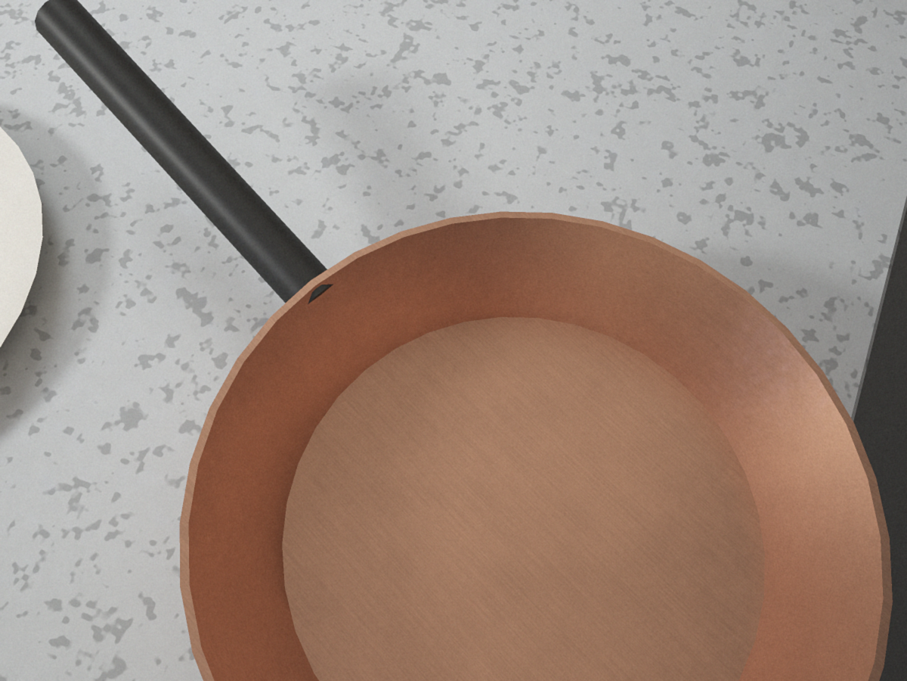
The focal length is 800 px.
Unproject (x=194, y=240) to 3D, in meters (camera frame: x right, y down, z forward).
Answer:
(-0.120, -0.047, 0.373)

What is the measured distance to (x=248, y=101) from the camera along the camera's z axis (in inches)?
16.18

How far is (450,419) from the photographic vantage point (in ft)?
1.086

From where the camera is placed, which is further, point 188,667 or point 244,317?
point 244,317

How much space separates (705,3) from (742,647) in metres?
0.338

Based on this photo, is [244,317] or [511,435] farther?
[244,317]

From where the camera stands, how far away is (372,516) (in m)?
0.313

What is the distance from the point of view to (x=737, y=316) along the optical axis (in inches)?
12.41

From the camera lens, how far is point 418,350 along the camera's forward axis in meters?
0.345

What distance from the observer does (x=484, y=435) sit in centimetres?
32.8

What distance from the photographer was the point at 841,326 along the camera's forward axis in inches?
14.07

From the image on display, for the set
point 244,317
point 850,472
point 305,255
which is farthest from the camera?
point 244,317

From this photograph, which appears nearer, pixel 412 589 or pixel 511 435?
pixel 412 589

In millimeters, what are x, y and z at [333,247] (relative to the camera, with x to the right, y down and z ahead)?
(-56, -43, 372)

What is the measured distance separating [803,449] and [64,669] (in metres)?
0.283

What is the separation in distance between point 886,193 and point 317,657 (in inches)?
13.20

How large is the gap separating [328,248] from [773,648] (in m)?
0.245

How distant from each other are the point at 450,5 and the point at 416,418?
245 millimetres

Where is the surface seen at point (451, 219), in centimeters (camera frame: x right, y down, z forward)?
(-0.1, -4.9, 32.6)

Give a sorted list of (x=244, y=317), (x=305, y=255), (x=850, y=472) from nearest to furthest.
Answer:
(x=850, y=472), (x=305, y=255), (x=244, y=317)

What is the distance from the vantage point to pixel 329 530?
12.20 inches

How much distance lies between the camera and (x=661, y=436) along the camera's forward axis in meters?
0.329

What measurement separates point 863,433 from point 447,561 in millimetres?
672
